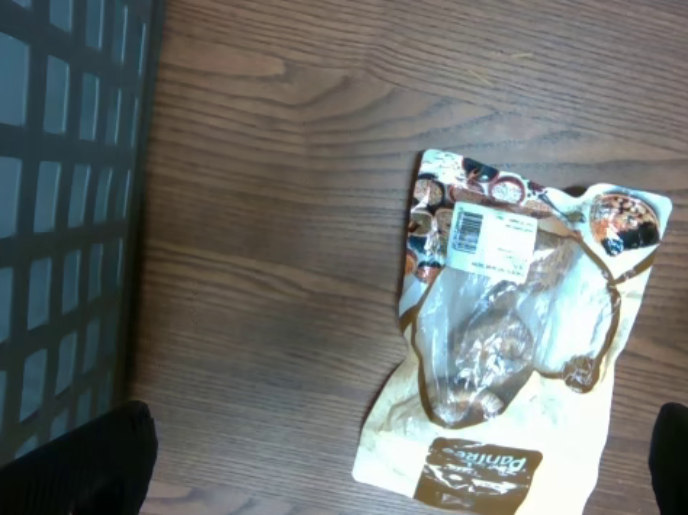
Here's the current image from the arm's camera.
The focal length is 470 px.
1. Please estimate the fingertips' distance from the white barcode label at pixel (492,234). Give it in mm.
About 195 millimetres.
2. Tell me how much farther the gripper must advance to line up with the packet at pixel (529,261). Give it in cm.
17.9 centimetres from the fingertips.
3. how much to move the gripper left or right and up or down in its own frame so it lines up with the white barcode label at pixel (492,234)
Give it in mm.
You'd move 56 millimetres right and 34 millimetres down.
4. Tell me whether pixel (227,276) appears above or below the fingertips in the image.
Pixel (227,276) appears above the fingertips in the image.
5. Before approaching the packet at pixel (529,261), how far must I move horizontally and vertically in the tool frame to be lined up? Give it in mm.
It's 78 millimetres right and 49 millimetres down in the gripper's frame.
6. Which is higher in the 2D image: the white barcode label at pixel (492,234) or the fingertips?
In the 2D image, the white barcode label at pixel (492,234) appears higher than the fingertips.
